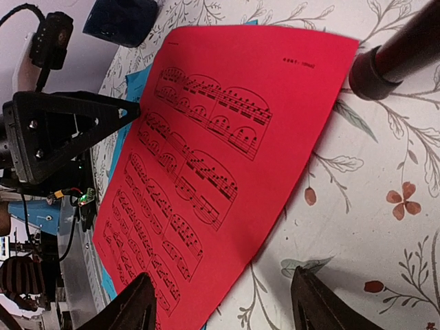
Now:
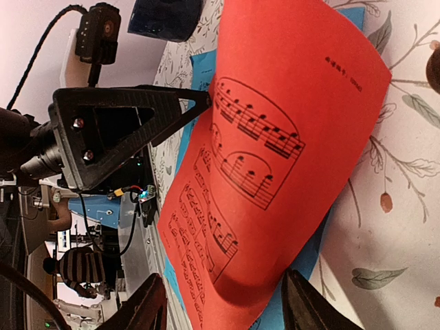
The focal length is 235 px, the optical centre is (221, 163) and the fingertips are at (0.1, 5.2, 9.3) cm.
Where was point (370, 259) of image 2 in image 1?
[298, 249]
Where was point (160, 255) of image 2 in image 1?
[98, 260]
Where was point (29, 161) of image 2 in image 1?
out of view
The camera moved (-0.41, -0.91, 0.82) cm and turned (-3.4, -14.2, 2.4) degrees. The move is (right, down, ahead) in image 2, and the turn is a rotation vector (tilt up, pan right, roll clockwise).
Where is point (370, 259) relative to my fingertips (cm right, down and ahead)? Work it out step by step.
In image 1: (298, 249)
Lens distortion: too large to triangulate
Depth by eye ~ 8.1 cm
Right of the camera ~ 6.5 cm
Down from the camera ~ 4.2 cm
From the fingertips = (right, down, depth) - fingertips = (6.5, 4.2, 8.1) - (0.1, 5.2, 9.3) = (6.4, -1.0, -1.2) cm
Would the fingertips close on that exact spot? no
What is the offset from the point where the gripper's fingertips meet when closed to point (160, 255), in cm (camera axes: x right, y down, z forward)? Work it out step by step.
In image 1: (98, 260)
Lens distortion: too large to triangulate
Depth by eye ~ 32.6 cm
Right of the camera ~ -9.1 cm
Down from the camera ~ 13.8 cm
From the fingertips = (right, down, depth) - fingertips = (-9.1, 13.8, 32.6) - (0.1, 5.2, 9.3) = (-9.2, 8.6, 23.3) cm
Would the fingertips close on that exact spot? no
